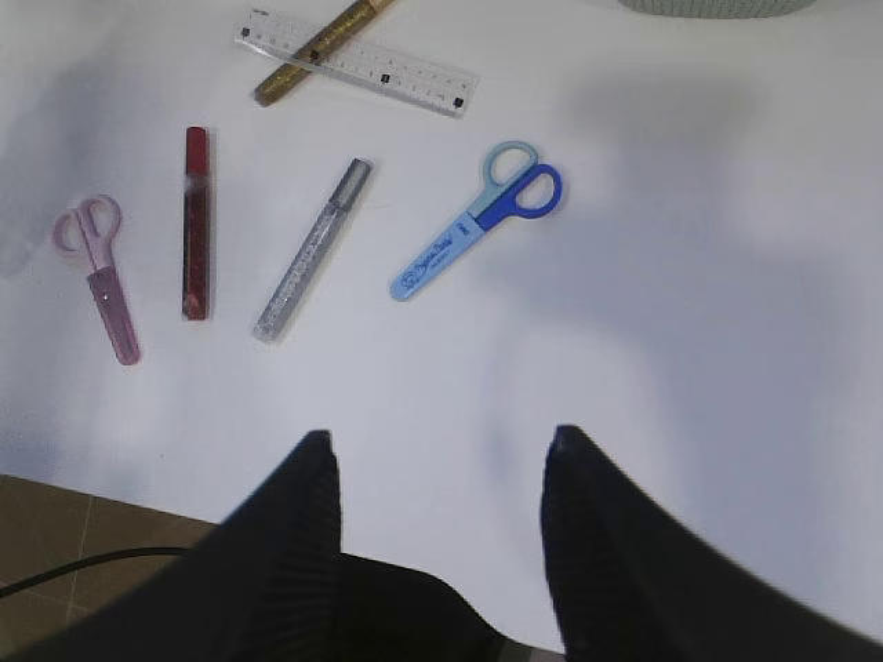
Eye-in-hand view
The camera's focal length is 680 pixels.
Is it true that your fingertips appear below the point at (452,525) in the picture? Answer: No
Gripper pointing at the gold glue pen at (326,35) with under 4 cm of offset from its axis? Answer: No
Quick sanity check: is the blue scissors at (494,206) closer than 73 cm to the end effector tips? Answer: Yes
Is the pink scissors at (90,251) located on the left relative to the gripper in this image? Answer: Yes
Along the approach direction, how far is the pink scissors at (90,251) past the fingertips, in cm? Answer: 35.2
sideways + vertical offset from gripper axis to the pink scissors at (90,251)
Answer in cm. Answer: 23.4 to the left, 8.9 down
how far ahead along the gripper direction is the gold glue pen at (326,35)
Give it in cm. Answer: 37.8
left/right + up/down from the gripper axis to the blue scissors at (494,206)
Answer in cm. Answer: 3.9 to the right, 4.0 down
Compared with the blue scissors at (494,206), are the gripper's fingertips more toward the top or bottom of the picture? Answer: Bottom
